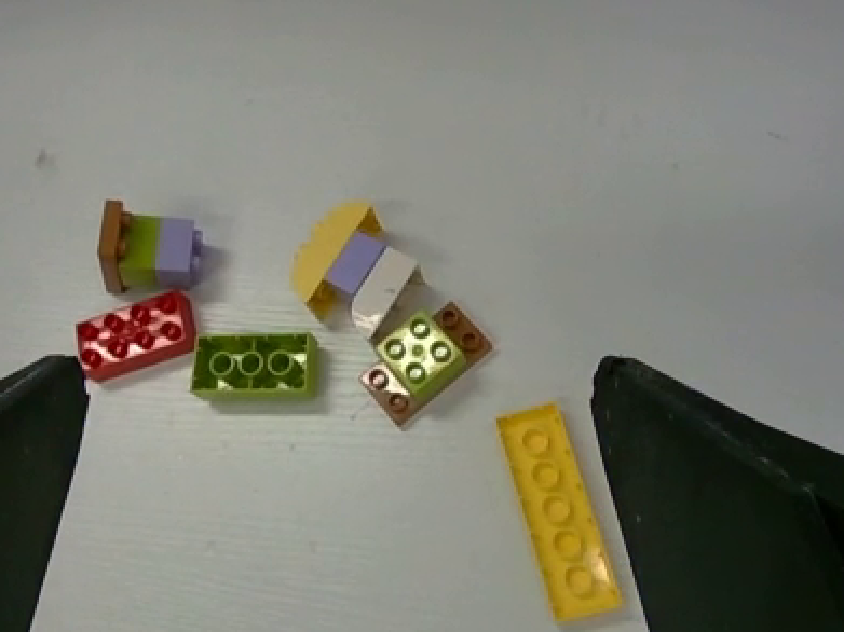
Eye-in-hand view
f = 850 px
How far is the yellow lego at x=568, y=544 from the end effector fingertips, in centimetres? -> 28.2cm
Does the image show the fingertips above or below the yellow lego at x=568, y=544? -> above
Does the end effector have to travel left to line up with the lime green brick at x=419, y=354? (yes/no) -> no
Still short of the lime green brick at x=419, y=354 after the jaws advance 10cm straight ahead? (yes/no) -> yes
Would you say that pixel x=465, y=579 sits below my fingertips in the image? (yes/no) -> yes
